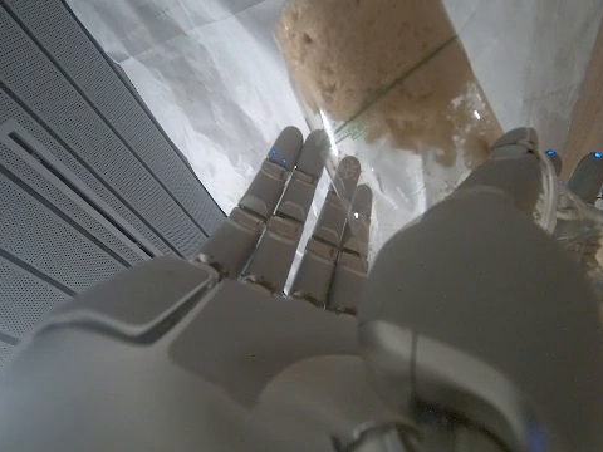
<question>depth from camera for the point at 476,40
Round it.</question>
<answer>I'd say 41 cm.</answer>
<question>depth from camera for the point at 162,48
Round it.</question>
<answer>I'd say 58 cm.</answer>
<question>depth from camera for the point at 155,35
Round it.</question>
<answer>I'd say 57 cm.</answer>
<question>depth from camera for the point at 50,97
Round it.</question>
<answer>I'd say 110 cm.</answer>
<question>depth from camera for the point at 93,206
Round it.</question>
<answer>I'd say 121 cm.</answer>
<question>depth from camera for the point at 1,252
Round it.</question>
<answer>I'd say 99 cm.</answer>
